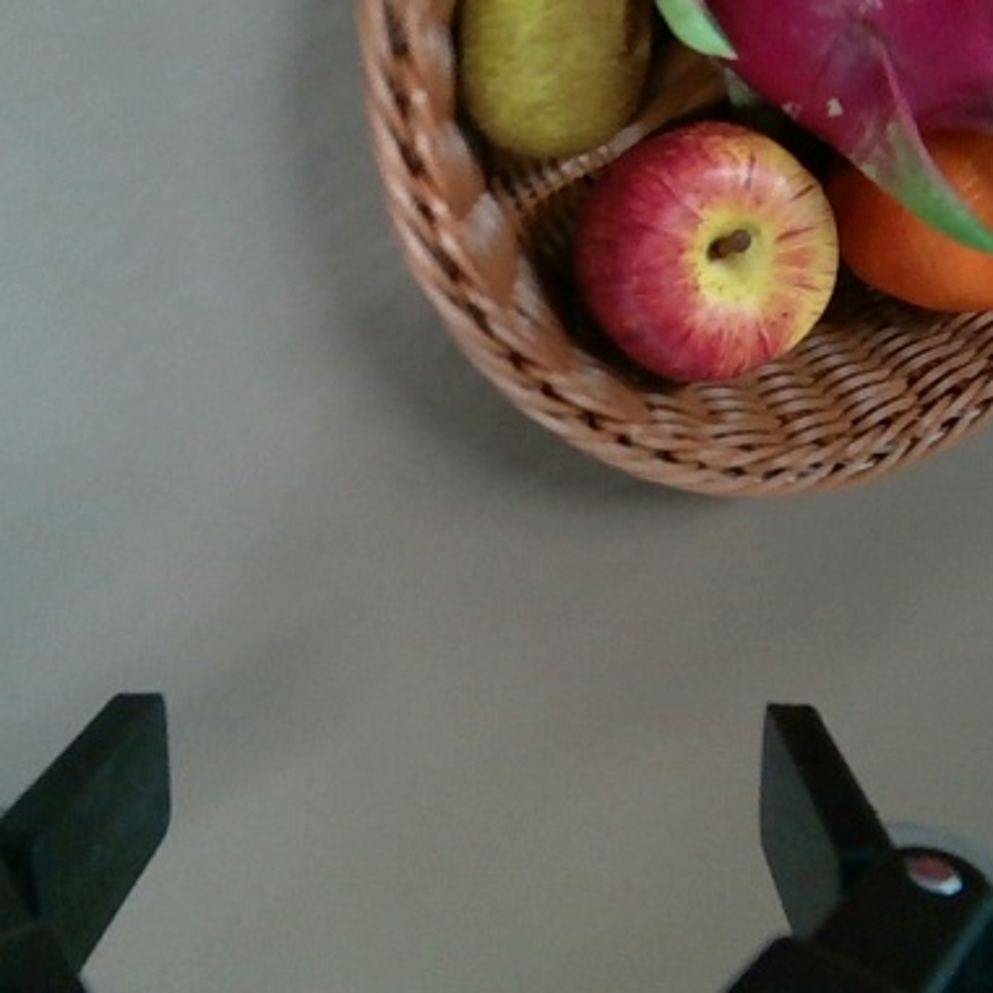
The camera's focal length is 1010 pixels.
Judging by the image, how wide do you think the apple located at (705, 248) is? In millimeters, please.
68
The apple located at (705, 248) is how far from the camera? In millimeters, please.
269
